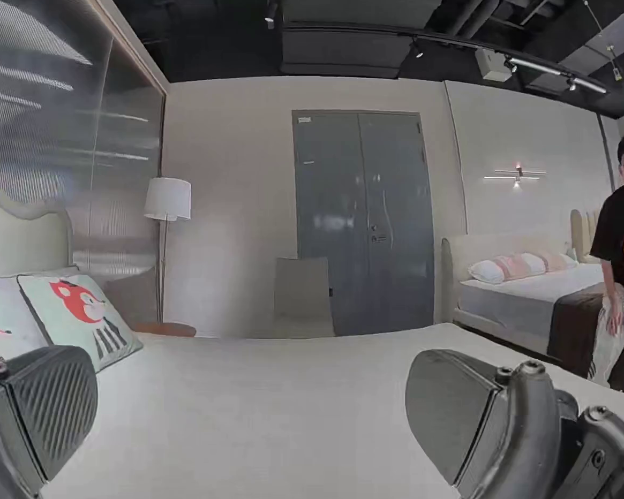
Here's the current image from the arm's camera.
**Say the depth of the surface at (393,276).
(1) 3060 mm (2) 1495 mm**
(1) 3060 mm

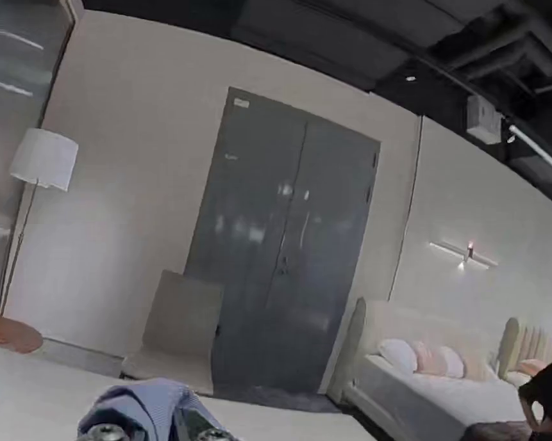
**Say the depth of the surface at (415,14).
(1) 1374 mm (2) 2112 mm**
(2) 2112 mm

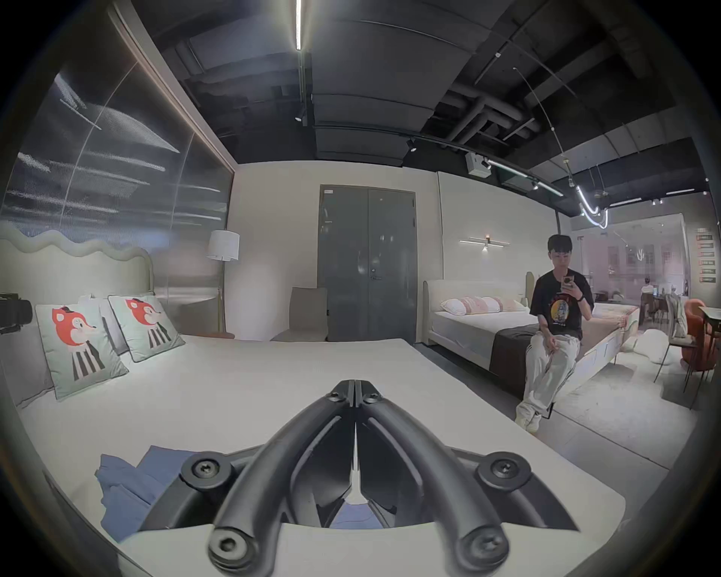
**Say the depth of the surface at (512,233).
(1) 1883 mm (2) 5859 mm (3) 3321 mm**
(3) 3321 mm

